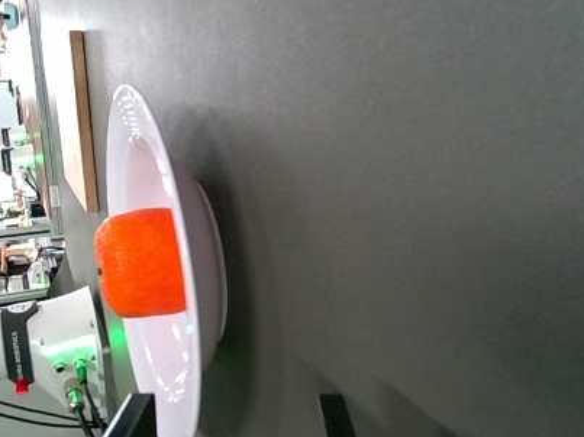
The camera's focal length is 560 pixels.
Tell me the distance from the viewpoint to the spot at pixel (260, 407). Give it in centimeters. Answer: 27.2 centimetres
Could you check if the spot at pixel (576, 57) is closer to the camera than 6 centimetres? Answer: no
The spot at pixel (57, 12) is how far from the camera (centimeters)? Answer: 91.6 centimetres
